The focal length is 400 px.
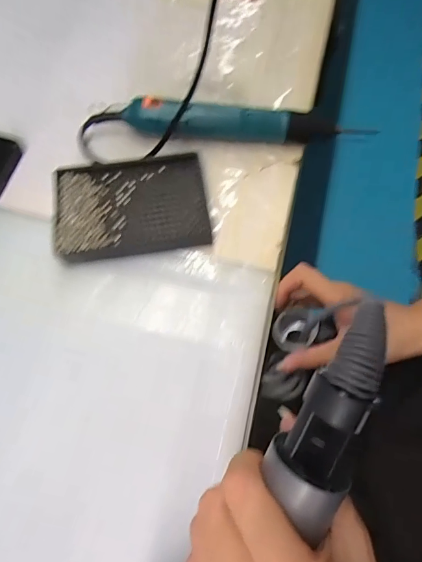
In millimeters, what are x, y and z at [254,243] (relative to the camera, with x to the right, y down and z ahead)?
(41, -35, 375)

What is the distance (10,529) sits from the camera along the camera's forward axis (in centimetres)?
33.4

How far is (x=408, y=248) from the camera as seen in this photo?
3.925 feet

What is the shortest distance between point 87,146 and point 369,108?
26.73 inches

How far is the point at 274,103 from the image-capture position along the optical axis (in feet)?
1.442

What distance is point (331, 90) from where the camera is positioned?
2.605 feet

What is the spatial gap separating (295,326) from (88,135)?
28.4 centimetres

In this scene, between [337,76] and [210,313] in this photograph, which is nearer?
[210,313]

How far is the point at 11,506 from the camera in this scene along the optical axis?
13.24 inches

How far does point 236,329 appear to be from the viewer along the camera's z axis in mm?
348

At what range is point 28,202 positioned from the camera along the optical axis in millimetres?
564

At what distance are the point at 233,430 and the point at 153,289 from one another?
139mm

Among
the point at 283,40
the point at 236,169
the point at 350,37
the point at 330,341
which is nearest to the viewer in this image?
the point at 330,341

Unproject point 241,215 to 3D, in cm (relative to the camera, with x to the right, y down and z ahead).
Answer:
(3.0, -6.3, 38.5)

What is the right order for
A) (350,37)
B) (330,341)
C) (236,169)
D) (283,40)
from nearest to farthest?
(330,341)
(236,169)
(283,40)
(350,37)

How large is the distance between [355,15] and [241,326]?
26.32 inches

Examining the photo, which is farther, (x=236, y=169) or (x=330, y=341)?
(x=236, y=169)

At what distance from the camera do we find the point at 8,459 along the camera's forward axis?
338mm

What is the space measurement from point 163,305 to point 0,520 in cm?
22.4

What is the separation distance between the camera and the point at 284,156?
40.4 cm

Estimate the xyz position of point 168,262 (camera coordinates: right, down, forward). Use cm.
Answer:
(-3.9, -1.7, 36.5)

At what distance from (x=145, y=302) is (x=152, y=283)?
1.8cm

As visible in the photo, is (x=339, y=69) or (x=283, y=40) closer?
(x=283, y=40)
